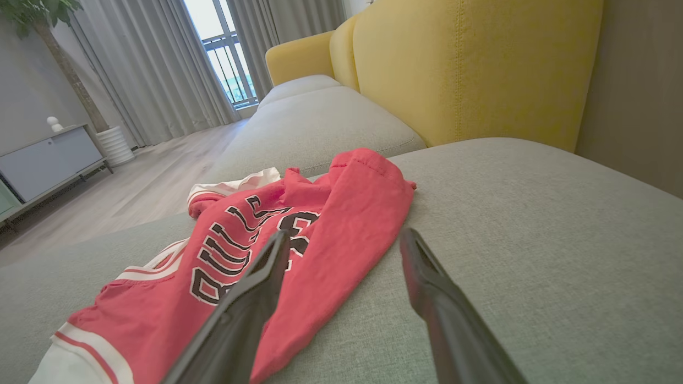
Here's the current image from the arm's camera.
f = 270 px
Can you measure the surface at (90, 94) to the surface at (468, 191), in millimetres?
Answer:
4069 millimetres
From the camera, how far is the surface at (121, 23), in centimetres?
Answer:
299.6 centimetres
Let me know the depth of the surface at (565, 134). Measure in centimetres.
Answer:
58.2 centimetres
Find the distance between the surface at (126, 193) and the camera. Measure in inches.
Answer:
74.4 inches
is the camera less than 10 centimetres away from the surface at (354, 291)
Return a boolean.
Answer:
false
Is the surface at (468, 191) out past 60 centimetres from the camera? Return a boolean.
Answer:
false
